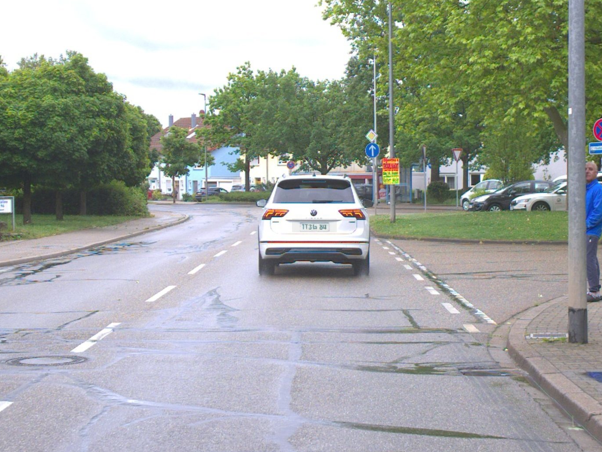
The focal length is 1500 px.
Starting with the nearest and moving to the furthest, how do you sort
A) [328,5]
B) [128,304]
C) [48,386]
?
[48,386] → [128,304] → [328,5]

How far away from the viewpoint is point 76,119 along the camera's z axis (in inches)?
1953

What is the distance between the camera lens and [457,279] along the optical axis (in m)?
23.3

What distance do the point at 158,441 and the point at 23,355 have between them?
4888 mm

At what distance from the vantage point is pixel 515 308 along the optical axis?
18.1 metres

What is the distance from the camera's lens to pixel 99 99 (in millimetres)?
50610

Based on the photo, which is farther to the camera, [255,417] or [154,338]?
[154,338]

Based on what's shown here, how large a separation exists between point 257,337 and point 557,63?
106 ft

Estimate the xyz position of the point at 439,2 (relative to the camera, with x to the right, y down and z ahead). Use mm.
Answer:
(4260, -6812, 46020)

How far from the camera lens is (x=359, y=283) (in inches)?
886

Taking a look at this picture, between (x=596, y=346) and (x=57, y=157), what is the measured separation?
38657 mm

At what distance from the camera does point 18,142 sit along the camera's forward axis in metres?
49.4

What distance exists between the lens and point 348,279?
2333cm

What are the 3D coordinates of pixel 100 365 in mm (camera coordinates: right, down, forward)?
(-1661, 1143, 12422)

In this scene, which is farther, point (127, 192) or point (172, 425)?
point (127, 192)

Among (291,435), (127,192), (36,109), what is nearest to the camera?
(291,435)

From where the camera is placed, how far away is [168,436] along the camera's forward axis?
908 centimetres

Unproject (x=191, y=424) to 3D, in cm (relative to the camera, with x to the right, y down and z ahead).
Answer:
(-69, 123, 942)

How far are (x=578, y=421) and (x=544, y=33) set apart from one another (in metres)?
30.0

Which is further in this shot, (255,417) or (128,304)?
(128,304)

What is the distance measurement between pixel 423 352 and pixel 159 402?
3.58 meters

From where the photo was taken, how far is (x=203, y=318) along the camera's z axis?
16843 millimetres

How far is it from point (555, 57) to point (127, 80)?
17070 millimetres
